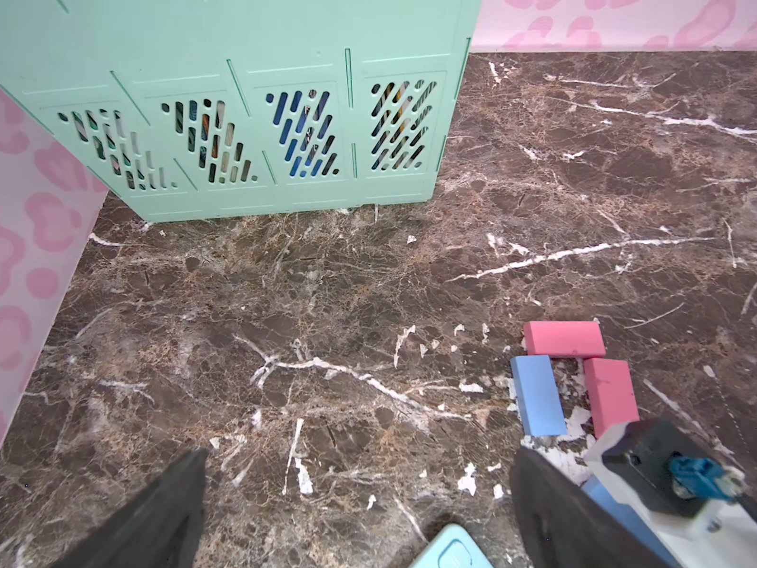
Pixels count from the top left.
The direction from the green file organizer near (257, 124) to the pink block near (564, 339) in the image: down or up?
Down.
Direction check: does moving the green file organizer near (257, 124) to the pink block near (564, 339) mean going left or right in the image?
Right.
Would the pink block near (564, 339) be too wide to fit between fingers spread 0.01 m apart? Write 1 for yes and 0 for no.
1
